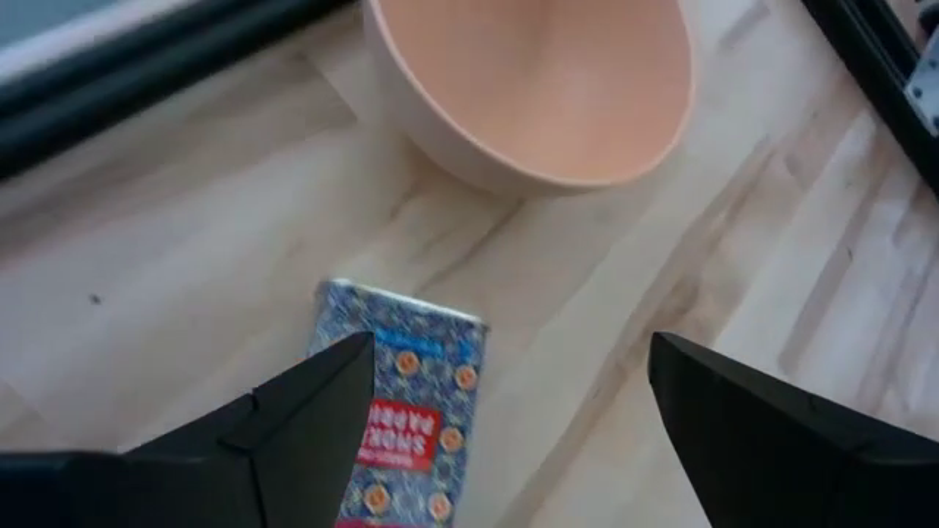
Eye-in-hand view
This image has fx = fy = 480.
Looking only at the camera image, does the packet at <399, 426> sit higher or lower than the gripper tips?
lower

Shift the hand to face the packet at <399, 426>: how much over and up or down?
left by 35 mm and down by 50 mm

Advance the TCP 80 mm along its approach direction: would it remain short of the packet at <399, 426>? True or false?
false

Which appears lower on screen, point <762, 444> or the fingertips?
point <762, 444>

